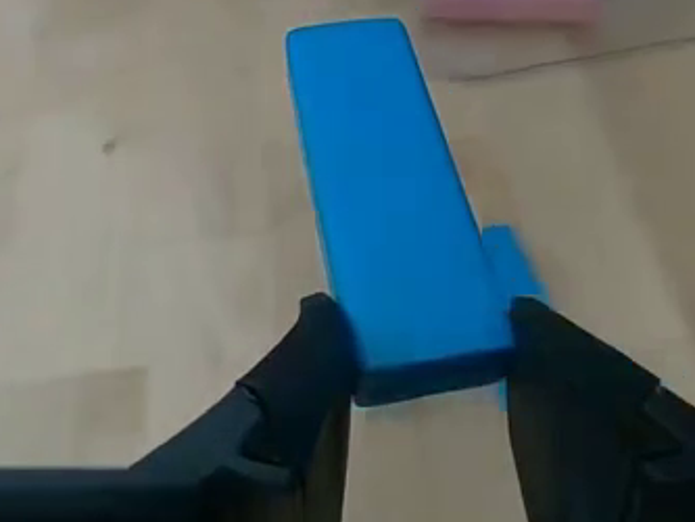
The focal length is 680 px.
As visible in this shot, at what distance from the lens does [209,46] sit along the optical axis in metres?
0.291

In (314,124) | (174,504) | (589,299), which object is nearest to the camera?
(174,504)

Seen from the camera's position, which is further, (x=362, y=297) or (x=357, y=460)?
(x=357, y=460)

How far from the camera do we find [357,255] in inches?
4.18

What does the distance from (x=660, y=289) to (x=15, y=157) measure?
24.8cm

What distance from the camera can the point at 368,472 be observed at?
21.2 cm

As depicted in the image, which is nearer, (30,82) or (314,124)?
(314,124)

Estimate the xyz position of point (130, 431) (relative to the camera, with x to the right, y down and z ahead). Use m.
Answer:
(-0.068, 0.053, 0.215)

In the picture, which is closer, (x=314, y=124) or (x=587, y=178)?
(x=314, y=124)

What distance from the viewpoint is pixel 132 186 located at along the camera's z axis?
256mm

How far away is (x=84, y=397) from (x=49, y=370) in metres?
0.016

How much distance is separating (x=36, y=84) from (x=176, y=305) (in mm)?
120

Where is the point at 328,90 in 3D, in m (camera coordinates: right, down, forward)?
(-0.003, -0.032, 0.124)

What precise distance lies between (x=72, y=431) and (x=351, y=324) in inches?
5.87

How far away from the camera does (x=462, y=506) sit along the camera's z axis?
0.209 m

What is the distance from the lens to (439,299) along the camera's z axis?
101 millimetres

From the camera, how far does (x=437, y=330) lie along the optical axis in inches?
3.89

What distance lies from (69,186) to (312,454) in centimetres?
22.2

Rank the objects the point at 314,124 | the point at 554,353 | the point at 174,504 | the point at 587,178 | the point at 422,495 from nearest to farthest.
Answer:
the point at 174,504 < the point at 554,353 < the point at 314,124 < the point at 422,495 < the point at 587,178

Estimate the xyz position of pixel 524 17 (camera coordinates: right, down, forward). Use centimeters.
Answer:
(8.1, -11.1, 30.2)

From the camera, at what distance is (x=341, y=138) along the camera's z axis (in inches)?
4.65

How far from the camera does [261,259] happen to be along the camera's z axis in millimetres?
244

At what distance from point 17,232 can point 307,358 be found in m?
0.199
